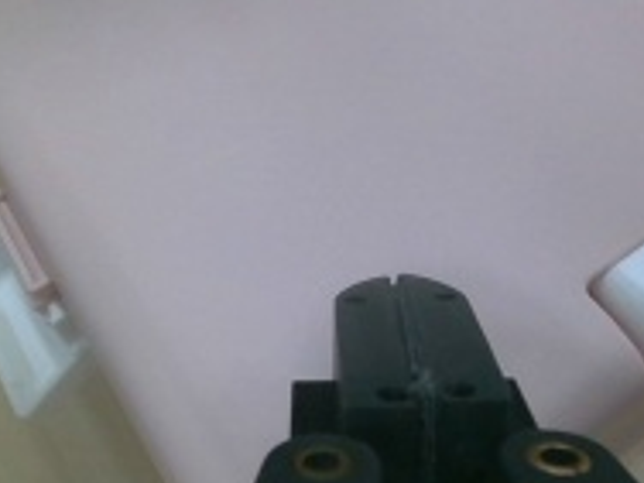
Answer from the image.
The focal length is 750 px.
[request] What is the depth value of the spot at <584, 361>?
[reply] 97 millimetres.
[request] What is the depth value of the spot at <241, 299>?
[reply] 115 millimetres.
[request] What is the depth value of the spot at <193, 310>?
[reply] 114 millimetres.
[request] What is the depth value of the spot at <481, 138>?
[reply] 131 millimetres.
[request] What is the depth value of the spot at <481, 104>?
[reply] 137 millimetres.
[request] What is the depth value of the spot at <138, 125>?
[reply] 153 millimetres.
